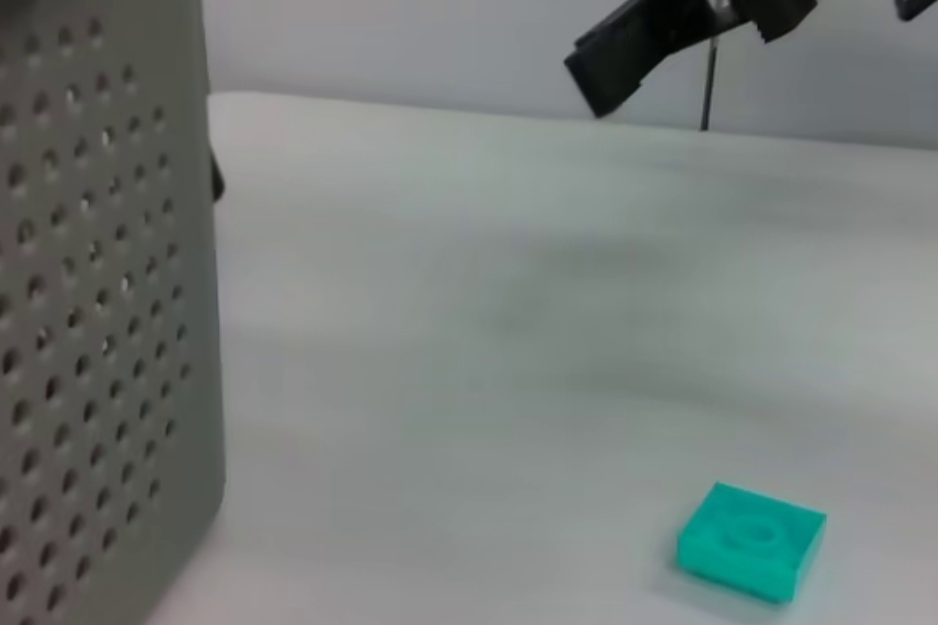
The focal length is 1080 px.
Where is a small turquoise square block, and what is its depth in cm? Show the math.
Pixel: (751, 542)
Edges: (691, 519), (809, 562)
Span in the image = sqrt((809 - 691)^2 + (562 - 519)^2) = 126 px
True span ≈ 3.1 cm
Distance from the camera = focal length * true span / span in the image = 1080 * 3.1 / 126 = 26.6 cm
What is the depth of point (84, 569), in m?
0.22
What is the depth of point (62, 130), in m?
0.20
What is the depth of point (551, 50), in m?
0.78
